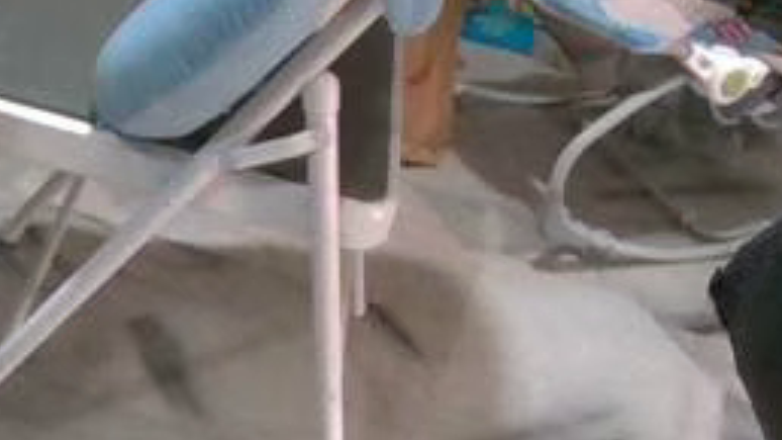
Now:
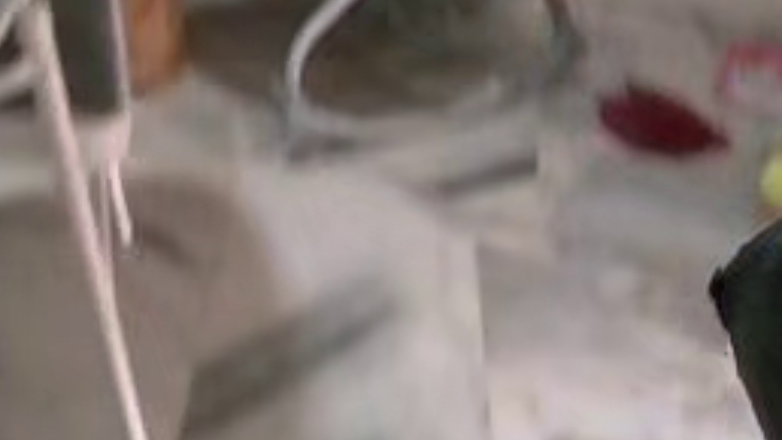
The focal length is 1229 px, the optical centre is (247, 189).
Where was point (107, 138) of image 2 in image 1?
[369, 214]
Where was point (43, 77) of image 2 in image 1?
[321, 146]
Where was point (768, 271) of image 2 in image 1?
on the gripper
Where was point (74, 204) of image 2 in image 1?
[322, 281]
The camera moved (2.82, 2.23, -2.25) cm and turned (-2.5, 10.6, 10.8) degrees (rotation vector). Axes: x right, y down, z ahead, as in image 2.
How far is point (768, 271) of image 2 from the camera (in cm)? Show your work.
Same point in image 1: it moves with the camera, so can't triangulate
Depth ≈ 9.8 cm
